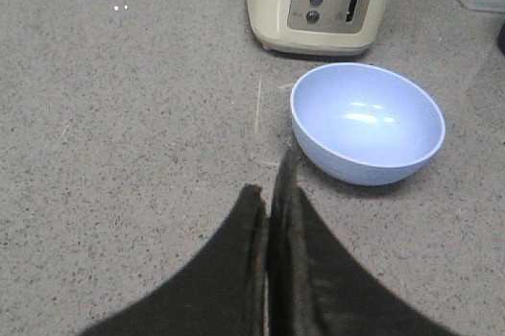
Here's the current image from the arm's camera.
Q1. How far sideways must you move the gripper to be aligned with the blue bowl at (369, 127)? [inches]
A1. right 3.7 inches

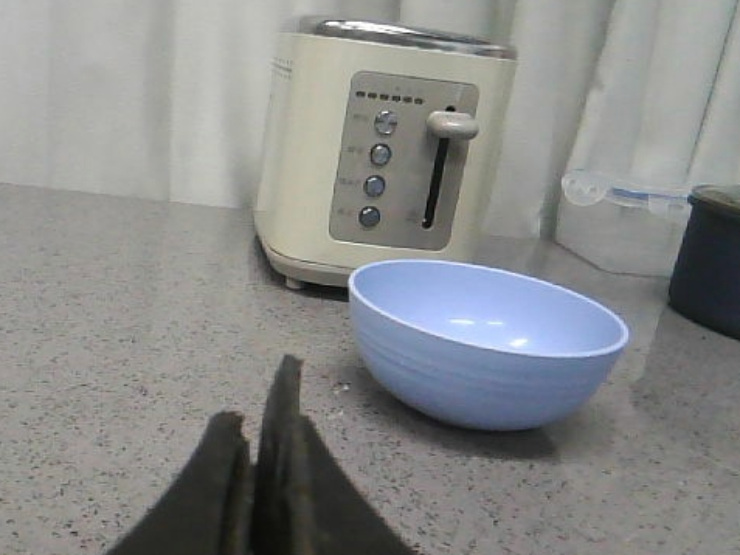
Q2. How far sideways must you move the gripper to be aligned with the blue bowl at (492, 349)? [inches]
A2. right 3.8 inches

